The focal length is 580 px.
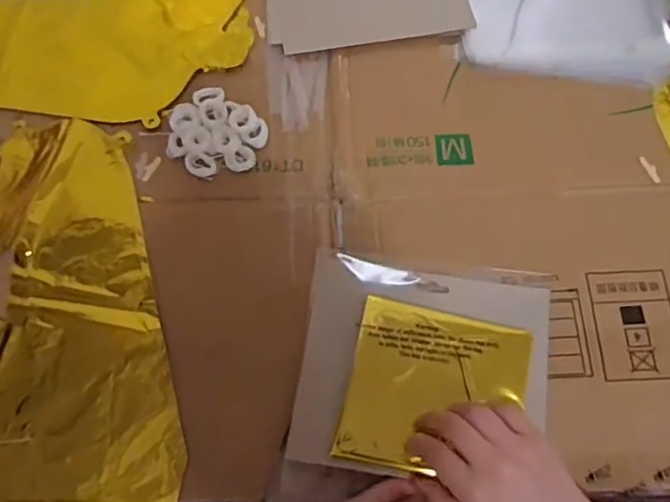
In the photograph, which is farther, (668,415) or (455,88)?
(455,88)

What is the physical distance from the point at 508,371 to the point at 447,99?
25.8cm

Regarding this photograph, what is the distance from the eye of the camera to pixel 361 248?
19.71 inches

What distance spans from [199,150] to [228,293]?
138mm

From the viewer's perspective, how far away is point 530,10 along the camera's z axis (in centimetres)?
75.0

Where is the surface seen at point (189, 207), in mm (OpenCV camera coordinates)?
(-131, -39, 518)

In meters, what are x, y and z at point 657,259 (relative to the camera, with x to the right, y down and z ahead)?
(0.275, 0.007, 0.491)

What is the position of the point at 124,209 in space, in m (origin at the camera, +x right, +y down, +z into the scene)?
(-0.188, -0.037, 0.515)

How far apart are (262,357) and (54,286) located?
189 mm

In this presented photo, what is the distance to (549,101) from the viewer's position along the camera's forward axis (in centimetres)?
54.8

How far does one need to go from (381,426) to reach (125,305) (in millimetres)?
233

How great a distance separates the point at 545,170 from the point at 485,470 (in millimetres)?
278

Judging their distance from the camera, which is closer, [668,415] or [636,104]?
[668,415]

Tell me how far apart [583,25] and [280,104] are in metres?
0.435

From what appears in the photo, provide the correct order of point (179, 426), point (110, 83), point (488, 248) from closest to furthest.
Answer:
point (179, 426) < point (488, 248) < point (110, 83)

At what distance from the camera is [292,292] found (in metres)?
0.492

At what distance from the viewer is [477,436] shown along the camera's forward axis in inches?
15.51

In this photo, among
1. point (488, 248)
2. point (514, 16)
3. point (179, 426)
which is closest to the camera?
point (179, 426)

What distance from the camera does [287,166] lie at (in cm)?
53.1

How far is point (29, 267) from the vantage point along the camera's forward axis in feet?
1.644

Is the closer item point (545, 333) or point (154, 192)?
point (545, 333)

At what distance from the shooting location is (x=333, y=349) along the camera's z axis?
461 mm

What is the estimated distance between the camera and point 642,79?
556mm
